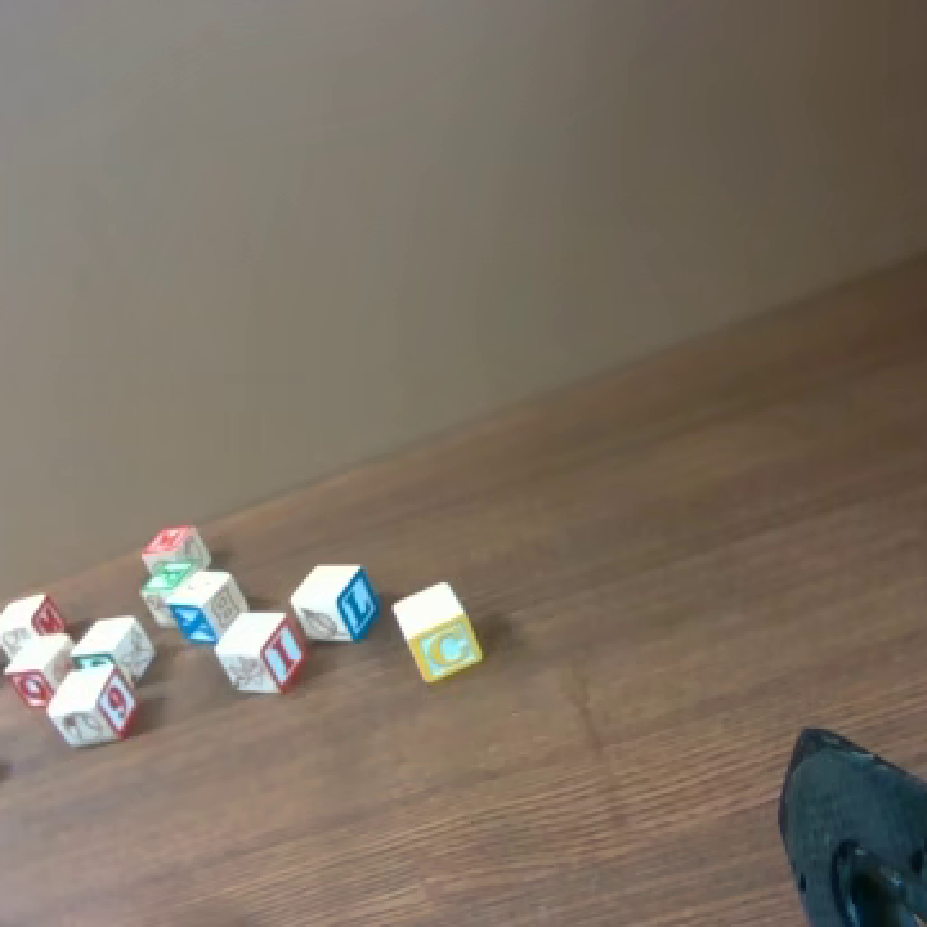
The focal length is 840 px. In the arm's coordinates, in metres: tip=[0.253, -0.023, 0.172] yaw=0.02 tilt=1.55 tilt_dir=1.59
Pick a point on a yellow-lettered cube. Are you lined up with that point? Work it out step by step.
Yellow-lettered cube: pixel (436, 629)
Going straight down, the gripper lands: below the image
Offset right in the image ≈ -0.031 m
Offset up in the image ≈ 0.242 m
Image right, in the arm's axes = (cos(yaw), sin(yaw)) = (cos(0.02), sin(0.02)) = (1.000, 0.020)
Image up, in the arm's axes = (-sin(yaw), cos(yaw)) = (-0.020, 1.000)
Move = offset right × image right + offset up × image up = -0.031 × (1.000, 0.020) + 0.242 × (-0.020, 1.000) = (-0.036, 0.241) m
New position = tip + move = (0.253, -0.023) + (-0.036, 0.241) = (0.217, 0.218) m
Distance to move = √((-0.036)² + 0.241²) = 0.244 m
Lined up (within 0.02 m)? 0.244 ≥ 0.02, so no
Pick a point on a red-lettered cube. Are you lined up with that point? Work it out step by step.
Red-lettered cube: pixel (37, 670)
Going straight down, the gripper lands: below the image
Offset right in the image ≈ -0.272 m
Offset up in the image ≈ 0.313 m
Image right, in the arm's axes = (cos(yaw), sin(yaw)) = (cos(0.02), sin(0.02)) = (1.000, 0.020)
Image up, in the arm's axes = (-sin(yaw), cos(yaw)) = (-0.020, 1.000)
Move = offset right × image right + offset up × image up = -0.272 × (1.000, 0.020) + 0.313 × (-0.020, 1.000) = (-0.278, 0.308) m
New position = tip + move = (0.253, -0.023) + (-0.278, 0.308) = (-0.025, 0.285) m
Distance to move = √((-0.278)² + 0.308²) = 0.415 m
Lined up (within 0.02 m)? 0.415 ≥ 0.02, so no
